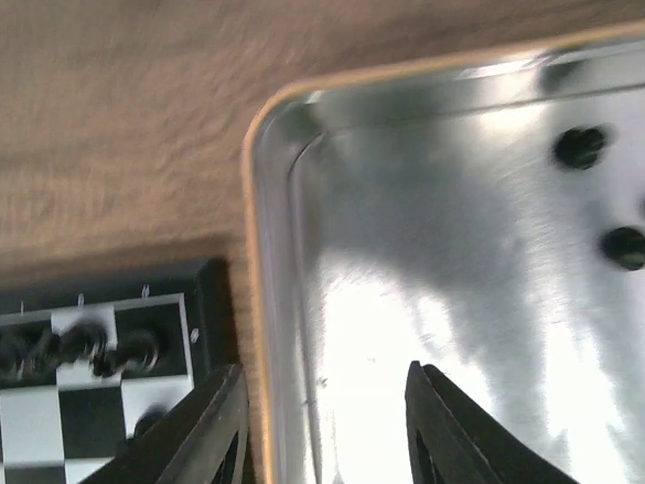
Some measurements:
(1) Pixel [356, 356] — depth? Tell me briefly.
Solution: Pixel [356, 356] is at a depth of 17.5cm.
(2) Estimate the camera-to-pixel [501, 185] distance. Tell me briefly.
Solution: In this image, the depth of pixel [501, 185] is roughly 16.6cm.
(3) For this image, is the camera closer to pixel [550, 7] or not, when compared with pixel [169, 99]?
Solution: yes
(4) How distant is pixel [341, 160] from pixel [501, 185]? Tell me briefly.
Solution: As the crow flies, pixel [501, 185] to pixel [341, 160] is 6.4cm.
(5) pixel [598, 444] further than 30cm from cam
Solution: no
